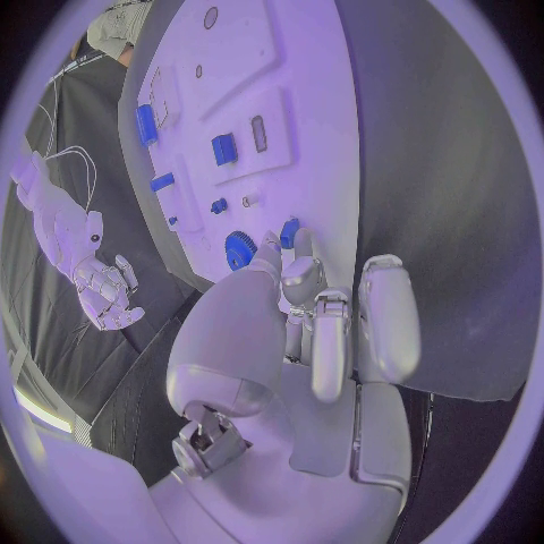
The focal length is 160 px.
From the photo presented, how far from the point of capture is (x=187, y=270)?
0.44 m

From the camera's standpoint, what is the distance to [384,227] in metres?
0.10

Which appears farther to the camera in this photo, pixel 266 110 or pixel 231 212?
pixel 231 212

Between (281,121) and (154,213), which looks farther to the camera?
(154,213)

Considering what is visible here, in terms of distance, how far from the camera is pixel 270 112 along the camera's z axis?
95mm

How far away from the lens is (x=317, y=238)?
5.51 inches

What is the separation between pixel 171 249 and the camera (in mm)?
450

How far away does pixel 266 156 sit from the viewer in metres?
0.12

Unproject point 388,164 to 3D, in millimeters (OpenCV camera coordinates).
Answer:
(80, -62, 82)

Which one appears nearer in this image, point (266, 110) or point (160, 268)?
point (266, 110)

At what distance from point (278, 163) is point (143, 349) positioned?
4.435 ft

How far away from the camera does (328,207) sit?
0.392 ft

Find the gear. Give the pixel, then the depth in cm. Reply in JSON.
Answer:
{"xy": [236, 248], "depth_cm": 19.4}

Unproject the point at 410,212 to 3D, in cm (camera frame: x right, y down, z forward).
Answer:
(10.4, -3.8, 8.7)

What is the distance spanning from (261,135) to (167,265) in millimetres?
696

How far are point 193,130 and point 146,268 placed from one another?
108.4 centimetres

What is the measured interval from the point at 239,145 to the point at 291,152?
5.3 cm

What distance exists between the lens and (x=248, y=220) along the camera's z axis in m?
0.18
